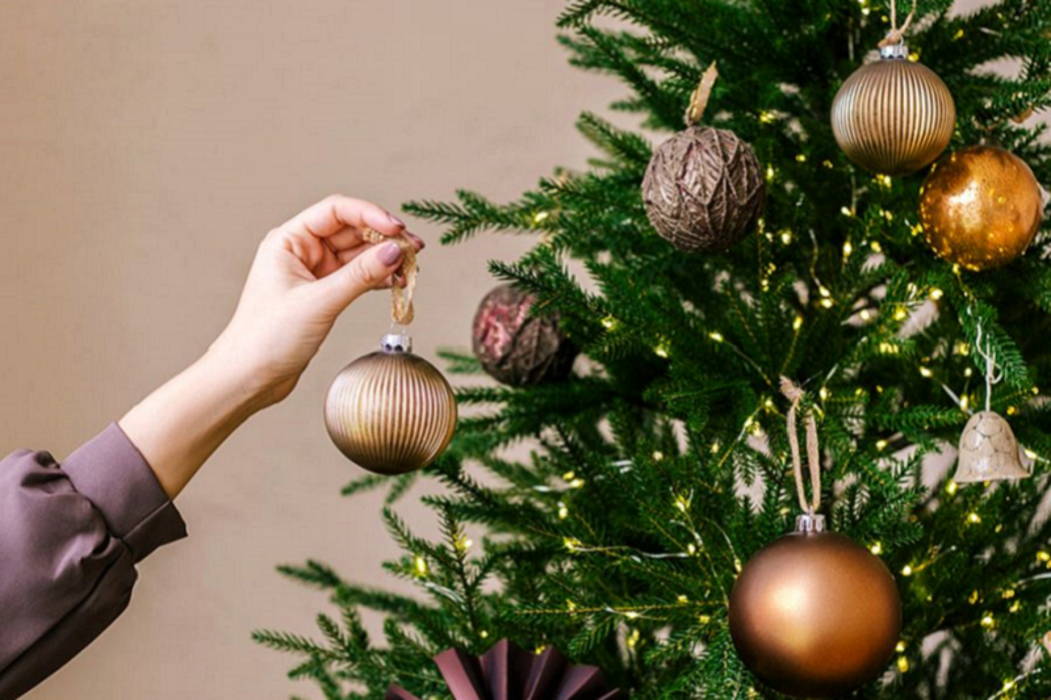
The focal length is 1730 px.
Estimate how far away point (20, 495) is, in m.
1.008
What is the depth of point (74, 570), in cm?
100.2
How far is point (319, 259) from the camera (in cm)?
117.8
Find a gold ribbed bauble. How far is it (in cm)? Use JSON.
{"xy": [390, 410], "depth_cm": 105.5}
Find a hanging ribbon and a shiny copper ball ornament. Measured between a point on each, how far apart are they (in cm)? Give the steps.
Hanging ribbon: pixel (811, 448), depth ≈ 101.4 cm
Shiny copper ball ornament: pixel (815, 613), depth ≈ 95.9 cm
Gap in the image plane ≈ 8.9 cm
Depth gap = 101.4 − 95.9 = 5.5 cm
Total distance = √(gap in the image plane² + depth gap²) = √(8.9² + 5.5²) = 10.5 cm
